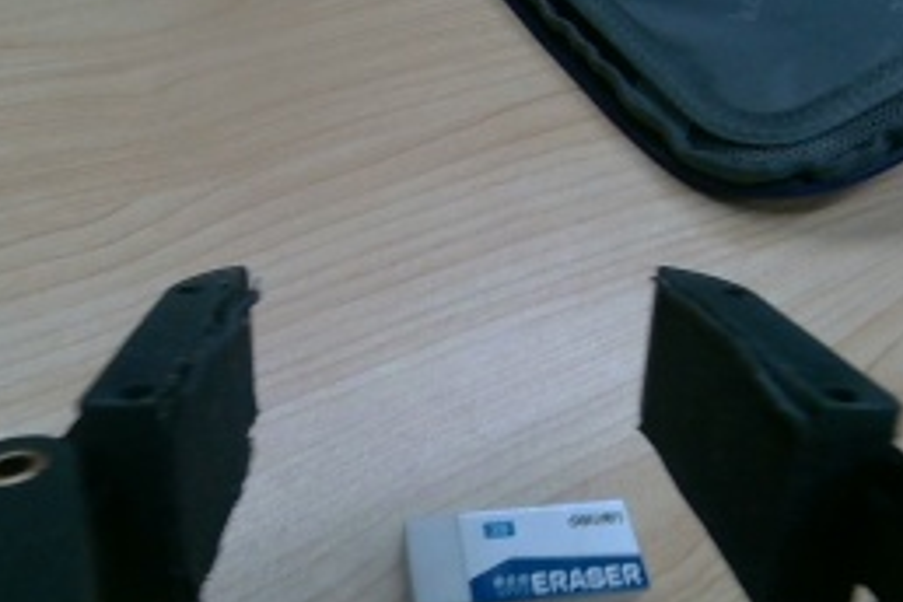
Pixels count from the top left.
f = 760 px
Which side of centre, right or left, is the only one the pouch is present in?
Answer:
right
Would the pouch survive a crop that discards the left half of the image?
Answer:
yes
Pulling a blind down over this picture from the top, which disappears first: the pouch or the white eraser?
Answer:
the pouch
